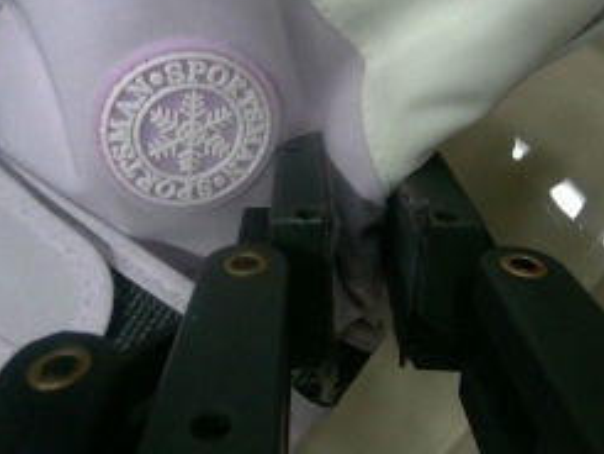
Query: how wide is the round snowflake badge at (x=188, y=124), more than 1.1 centimetres? Write 1 for yes and 0 for no.
Result: 1
